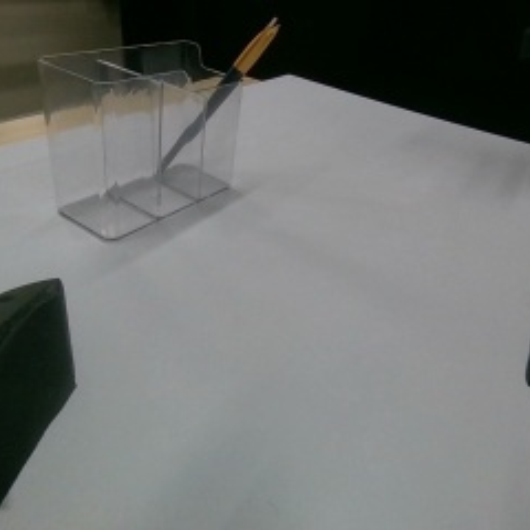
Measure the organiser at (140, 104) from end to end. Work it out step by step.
Real span ≈ 13.1 cm
Endpoints: (49, 151), (235, 128)
Span in the image = sqrt((235 - 49)^2 + (151 - 128)^2) = 187 px
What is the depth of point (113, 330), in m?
0.25
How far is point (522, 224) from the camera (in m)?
0.40
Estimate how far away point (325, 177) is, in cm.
42.9
